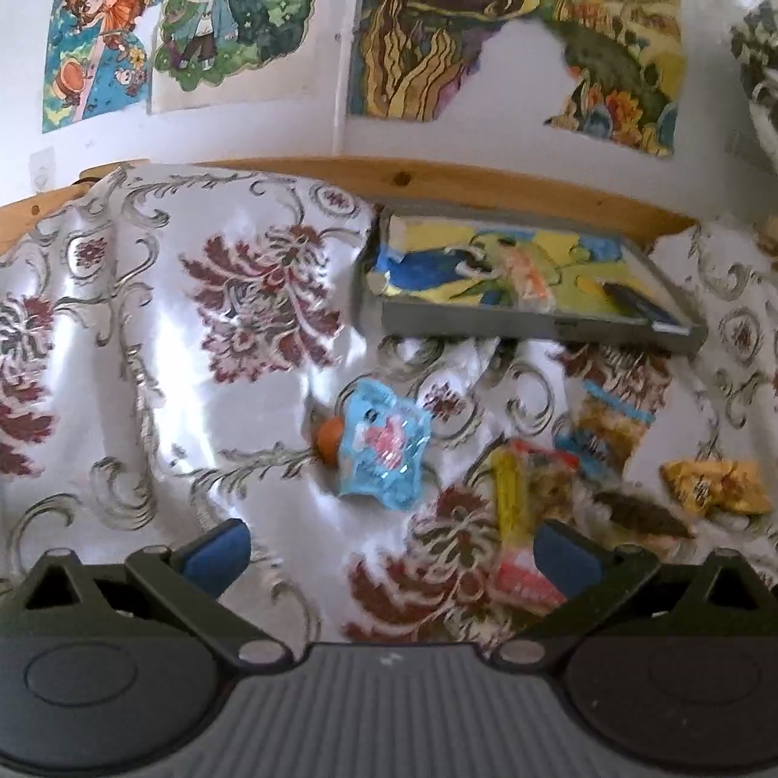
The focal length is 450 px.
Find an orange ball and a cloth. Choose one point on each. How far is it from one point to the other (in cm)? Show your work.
Orange ball: pixel (330, 430), depth ≈ 30.4 cm
Cloth: pixel (131, 385), depth ≈ 25.9 cm
Difference in the image plane ≈ 13.5 cm
Depth difference = 30.4 - 25.9 = 4.5 cm
Distance = sqrt(difference in the image plane^2 + depth difference^2) = sqrt(13.5^2 + 4.5^2) = 14.2 cm
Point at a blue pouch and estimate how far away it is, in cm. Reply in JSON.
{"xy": [387, 433], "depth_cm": 30.4}
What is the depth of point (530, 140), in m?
0.544
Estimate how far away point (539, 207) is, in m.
0.541
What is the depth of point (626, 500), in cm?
27.3
